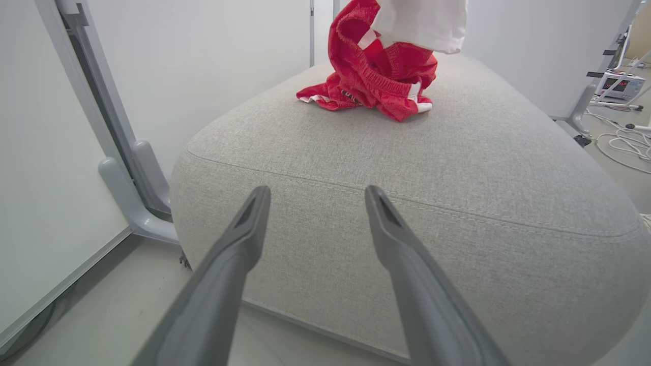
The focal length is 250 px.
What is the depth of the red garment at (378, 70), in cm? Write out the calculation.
Real size ≈ 12.6 cm
Endpoints: (328, 45), (421, 92)
Size in pixels = √((421 - 328)² + (92 - 45)²) = 104 px
Depth = focal length · real size / size in pixels = 250 · 12.6 / 104 = 30.3 cm
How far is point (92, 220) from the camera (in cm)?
46.2
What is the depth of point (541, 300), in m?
0.202
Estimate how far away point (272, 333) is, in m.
0.438
